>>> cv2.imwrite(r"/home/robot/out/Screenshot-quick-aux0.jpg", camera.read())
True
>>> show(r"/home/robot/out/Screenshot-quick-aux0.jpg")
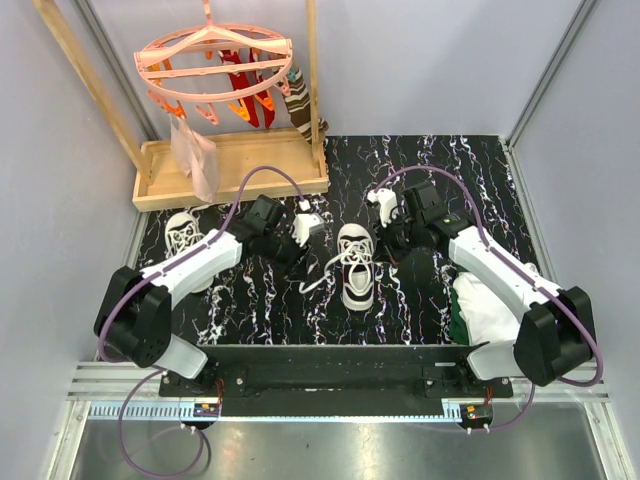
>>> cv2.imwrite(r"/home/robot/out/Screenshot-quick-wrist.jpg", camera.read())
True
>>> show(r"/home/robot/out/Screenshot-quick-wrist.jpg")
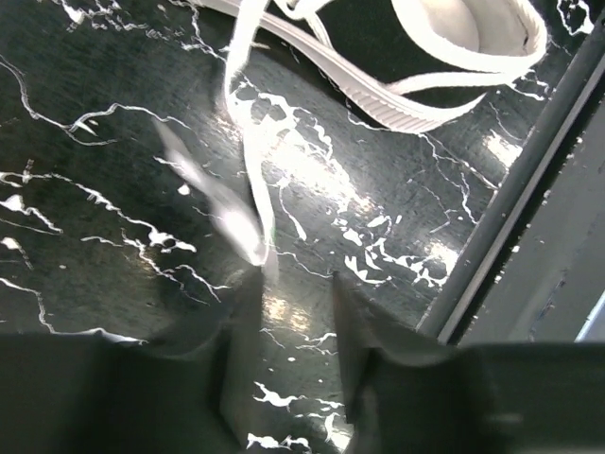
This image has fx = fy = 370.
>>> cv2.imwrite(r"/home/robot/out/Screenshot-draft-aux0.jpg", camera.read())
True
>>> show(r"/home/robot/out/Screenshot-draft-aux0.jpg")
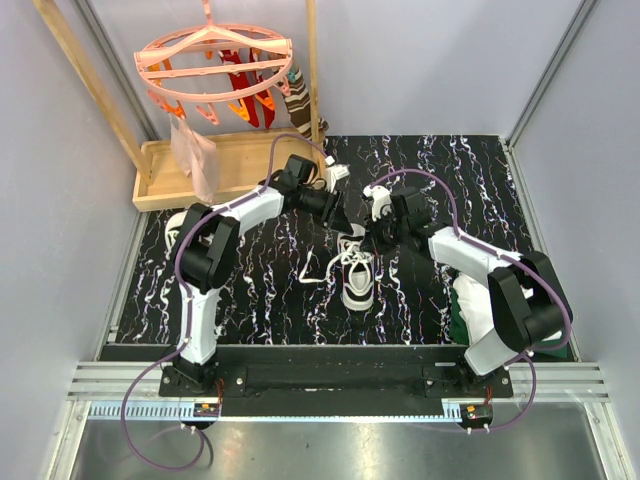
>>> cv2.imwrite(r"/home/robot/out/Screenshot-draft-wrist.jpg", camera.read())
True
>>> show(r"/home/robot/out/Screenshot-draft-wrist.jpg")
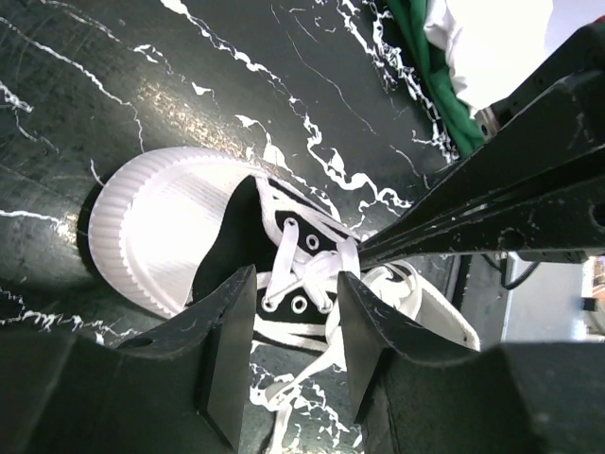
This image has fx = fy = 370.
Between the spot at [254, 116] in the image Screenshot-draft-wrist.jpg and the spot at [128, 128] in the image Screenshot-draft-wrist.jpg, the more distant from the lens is the spot at [254, 116] in the image Screenshot-draft-wrist.jpg.
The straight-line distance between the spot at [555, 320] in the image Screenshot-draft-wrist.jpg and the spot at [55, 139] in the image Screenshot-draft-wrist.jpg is 755 millimeters.
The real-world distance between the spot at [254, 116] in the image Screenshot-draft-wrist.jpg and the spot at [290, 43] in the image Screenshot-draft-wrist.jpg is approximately 67 millimeters.
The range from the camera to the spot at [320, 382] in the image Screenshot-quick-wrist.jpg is 263 millimeters.
